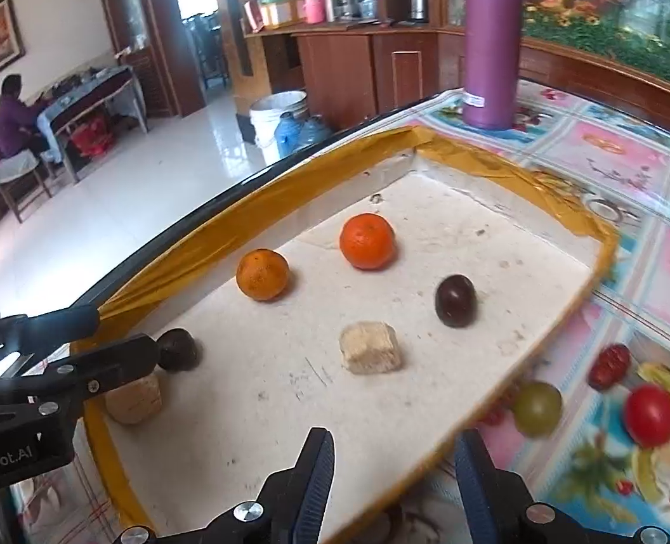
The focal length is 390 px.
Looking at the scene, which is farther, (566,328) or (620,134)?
(620,134)

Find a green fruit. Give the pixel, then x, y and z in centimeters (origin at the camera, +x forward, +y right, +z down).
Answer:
(538, 408), at (14.6, 8.9, 5.8)

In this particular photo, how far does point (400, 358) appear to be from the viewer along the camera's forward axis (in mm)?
197

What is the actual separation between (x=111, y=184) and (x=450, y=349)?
118.47 inches

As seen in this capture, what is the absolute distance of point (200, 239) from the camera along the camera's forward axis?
0.239 metres

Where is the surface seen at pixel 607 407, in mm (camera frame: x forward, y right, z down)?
(154, 138, 65)

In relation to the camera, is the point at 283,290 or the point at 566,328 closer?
the point at 566,328

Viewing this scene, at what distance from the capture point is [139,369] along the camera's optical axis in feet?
0.487

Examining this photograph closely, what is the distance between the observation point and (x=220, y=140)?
261.4 centimetres

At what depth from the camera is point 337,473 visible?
157 mm

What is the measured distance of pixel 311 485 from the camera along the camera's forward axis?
0.086 meters

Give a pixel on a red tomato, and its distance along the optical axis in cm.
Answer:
(651,416), 12.4 cm

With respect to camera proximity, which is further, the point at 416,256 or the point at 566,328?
the point at 416,256

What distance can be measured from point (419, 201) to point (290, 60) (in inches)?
78.60

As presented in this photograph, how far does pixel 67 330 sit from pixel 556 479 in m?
0.257

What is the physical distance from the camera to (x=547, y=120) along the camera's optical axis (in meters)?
0.405

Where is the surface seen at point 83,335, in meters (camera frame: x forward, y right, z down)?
(0.185, -0.143, 0.028)

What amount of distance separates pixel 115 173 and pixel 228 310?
3.073 m

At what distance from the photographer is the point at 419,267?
244 millimetres
